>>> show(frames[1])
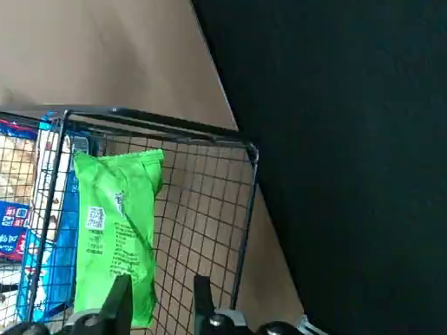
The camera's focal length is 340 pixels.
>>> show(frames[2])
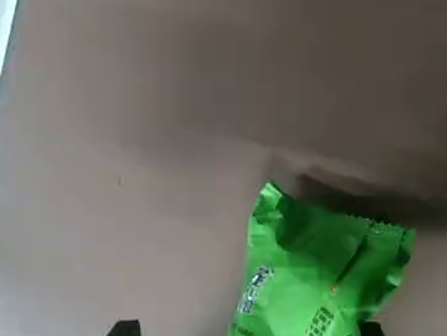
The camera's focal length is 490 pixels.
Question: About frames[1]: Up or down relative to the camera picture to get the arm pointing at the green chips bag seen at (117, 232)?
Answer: Up

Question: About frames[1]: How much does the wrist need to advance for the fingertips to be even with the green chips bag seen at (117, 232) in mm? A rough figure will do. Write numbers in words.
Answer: Twenty-two millimetres

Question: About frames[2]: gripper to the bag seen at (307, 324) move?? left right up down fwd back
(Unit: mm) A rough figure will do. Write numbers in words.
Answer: Right by eighteen millimetres, up by three millimetres, forward by one millimetre

